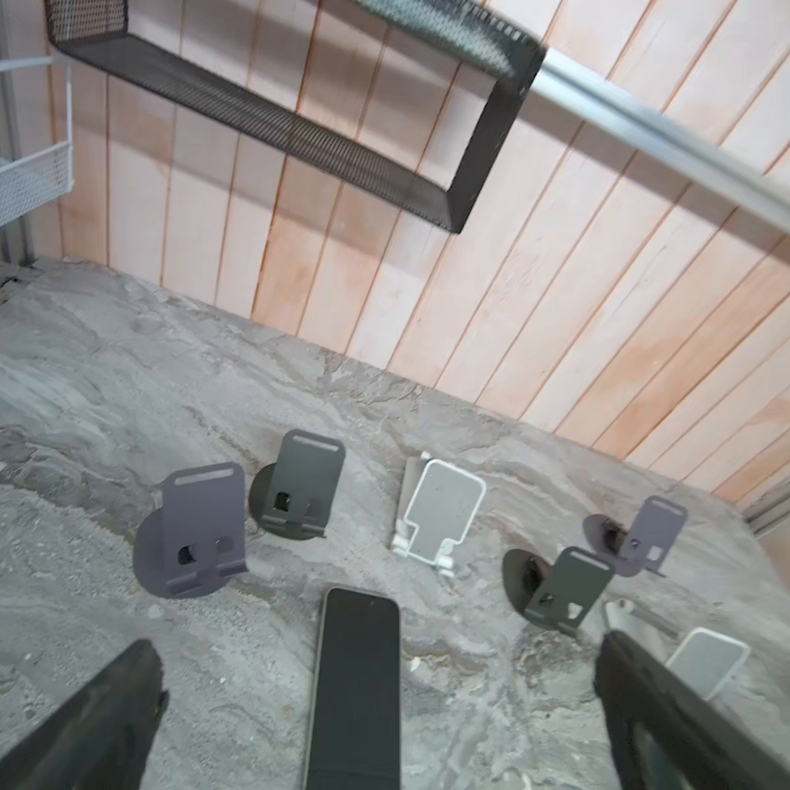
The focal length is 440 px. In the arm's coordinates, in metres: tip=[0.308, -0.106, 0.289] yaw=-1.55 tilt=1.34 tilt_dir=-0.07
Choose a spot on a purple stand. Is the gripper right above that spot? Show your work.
Purple stand: at (200, 530)
Going straight down, the gripper lands: below the image
Gap right in the image ≈ -0.054 m
Gap up in the image ≈ 0.155 m
Image right, in the arm's axes = (cos(yaw), sin(yaw)) = (cos(-1.55), sin(-1.55)) = (0.021, -1.000)
Image up, in the arm's axes = (-sin(yaw), cos(yaw)) = (1.000, 0.021)
Move = gap right × image right + gap up × image up = -0.054 × (0.021, -1.000) + 0.155 × (1.000, 0.021) = (0.154, 0.057) m
New position = tip + move = (0.308, -0.106) + (0.154, 0.057) = (0.462, -0.049) m
Distance to move = √(0.154² + 0.057²) = 0.164 m
Lined up (within 0.02 m)? 0.164 ≥ 0.02, so no
